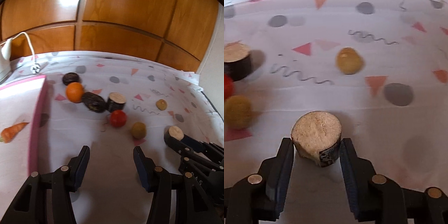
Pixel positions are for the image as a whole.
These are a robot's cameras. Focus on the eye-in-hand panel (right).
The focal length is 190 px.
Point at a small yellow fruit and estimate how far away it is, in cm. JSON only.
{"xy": [349, 61], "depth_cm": 18.1}
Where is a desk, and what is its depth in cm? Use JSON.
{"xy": [428, 50], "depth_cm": 21.7}
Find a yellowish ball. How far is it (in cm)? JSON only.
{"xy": [237, 112], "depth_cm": 14.1}
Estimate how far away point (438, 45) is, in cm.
22.6
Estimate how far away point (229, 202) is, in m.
0.060
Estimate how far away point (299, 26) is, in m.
0.261
